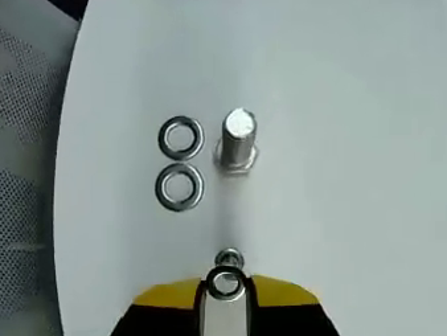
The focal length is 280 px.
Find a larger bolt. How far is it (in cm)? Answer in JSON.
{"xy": [237, 139], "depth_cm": 14.7}
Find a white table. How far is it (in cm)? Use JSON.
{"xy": [368, 105], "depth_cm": 21.9}
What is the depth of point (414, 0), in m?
0.262
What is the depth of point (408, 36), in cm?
24.3
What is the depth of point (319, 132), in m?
0.214
